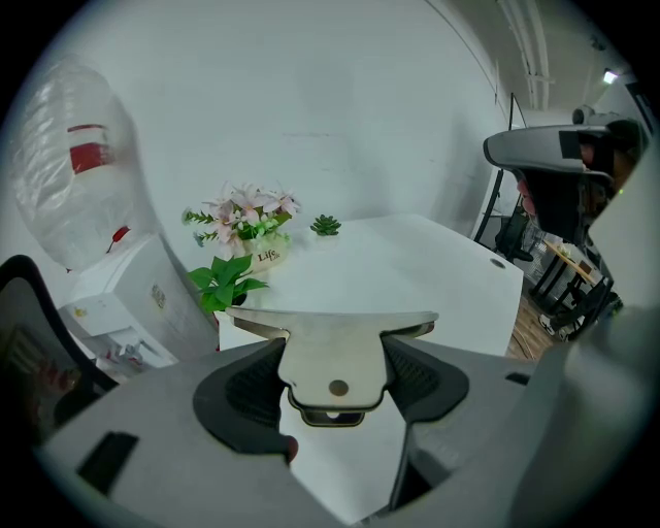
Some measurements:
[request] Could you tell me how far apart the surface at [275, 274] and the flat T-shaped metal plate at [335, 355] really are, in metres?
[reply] Roughly 0.260 metres in a straight line.
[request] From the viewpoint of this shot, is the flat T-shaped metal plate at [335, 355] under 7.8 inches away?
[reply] Yes.
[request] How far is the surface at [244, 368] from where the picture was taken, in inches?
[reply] It's about 2.5 inches away.
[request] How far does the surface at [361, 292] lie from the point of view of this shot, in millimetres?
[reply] I'd estimate 290 millimetres.
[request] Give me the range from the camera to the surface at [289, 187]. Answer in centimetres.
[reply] I'd estimate 48.5 centimetres.
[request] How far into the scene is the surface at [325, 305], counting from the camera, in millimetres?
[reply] Estimated at 260 millimetres.
